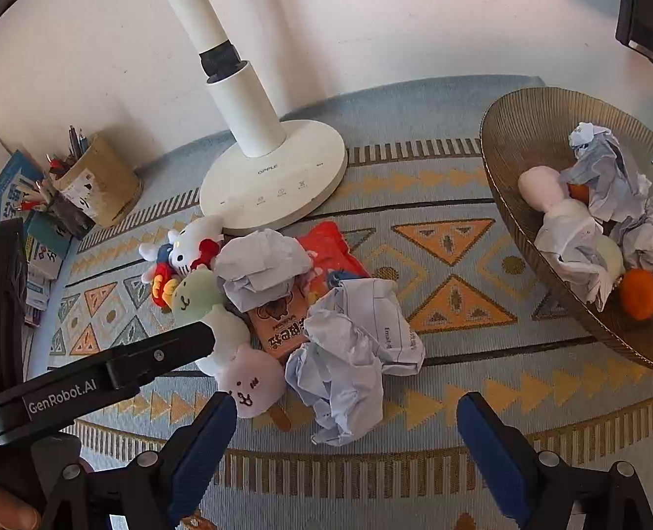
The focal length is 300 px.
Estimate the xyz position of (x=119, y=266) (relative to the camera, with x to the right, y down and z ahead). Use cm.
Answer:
(-26.1, -0.8, 31.8)

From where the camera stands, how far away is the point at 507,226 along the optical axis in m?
0.160

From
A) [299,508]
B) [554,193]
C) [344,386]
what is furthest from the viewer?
[554,193]

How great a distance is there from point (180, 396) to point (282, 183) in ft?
0.683

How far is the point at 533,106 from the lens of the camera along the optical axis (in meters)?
0.201

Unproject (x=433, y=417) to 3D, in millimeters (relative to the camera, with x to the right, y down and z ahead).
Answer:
(67, 94, 163)

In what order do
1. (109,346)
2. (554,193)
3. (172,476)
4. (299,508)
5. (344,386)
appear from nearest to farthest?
1. (172,476)
2. (344,386)
3. (299,508)
4. (554,193)
5. (109,346)

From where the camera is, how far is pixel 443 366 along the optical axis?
0.178 meters

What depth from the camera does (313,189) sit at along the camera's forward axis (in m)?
0.259

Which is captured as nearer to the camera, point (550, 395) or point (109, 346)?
point (550, 395)

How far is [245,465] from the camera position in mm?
174

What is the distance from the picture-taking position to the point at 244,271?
172 mm

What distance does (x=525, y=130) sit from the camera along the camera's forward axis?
20.8 centimetres

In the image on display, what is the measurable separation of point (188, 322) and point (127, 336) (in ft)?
0.437

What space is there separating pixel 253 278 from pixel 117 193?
322mm

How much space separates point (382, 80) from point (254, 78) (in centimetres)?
14.9

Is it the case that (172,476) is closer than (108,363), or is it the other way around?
(172,476)

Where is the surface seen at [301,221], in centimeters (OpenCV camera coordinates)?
(-2.2, -3.8, 26.5)

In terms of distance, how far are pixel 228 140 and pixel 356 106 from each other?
0.558ft

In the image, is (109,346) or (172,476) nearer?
(172,476)

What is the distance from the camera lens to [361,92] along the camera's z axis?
318mm

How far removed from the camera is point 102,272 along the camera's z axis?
1.073 ft

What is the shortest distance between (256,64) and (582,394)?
43.1cm
